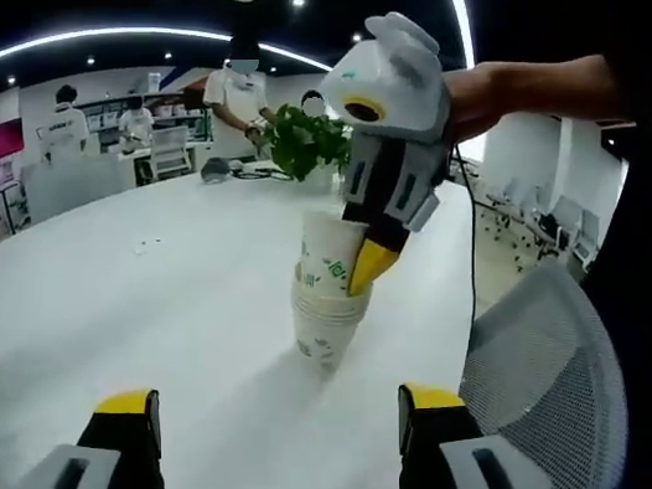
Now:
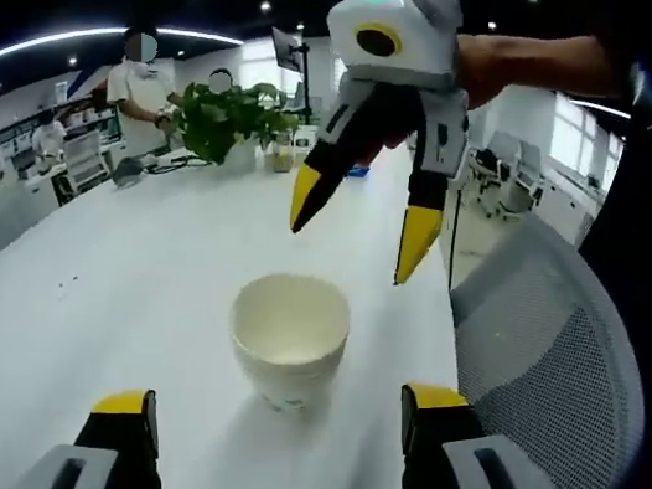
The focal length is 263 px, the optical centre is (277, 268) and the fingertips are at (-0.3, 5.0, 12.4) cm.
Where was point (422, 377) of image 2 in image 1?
[423, 381]
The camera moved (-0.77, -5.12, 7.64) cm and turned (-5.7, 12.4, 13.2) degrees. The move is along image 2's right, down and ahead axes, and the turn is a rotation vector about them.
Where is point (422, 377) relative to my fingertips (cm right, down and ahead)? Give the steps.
Match in image 1: (423, 381)
Lens distortion: too large to triangulate
Depth ≈ 23.0 cm
Right of the camera ≈ 15.4 cm
Down from the camera ≈ 11.6 cm
Offset = (right, down, depth) − fingertips = (15.4, 11.6, 23.0) − (-0.3, 5.0, 12.4) = (15.7, 6.6, 10.6) cm
Would the fingertips close on that exact spot? no
